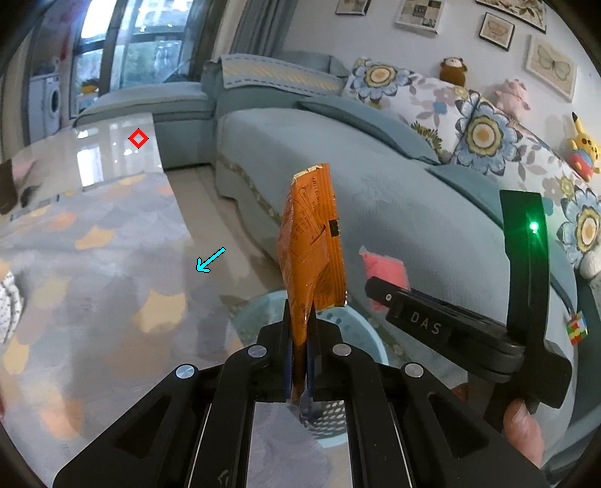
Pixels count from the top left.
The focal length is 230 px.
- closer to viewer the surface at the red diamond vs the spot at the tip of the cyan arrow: The spot at the tip of the cyan arrow.
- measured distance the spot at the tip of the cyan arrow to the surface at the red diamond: 19.9 inches.
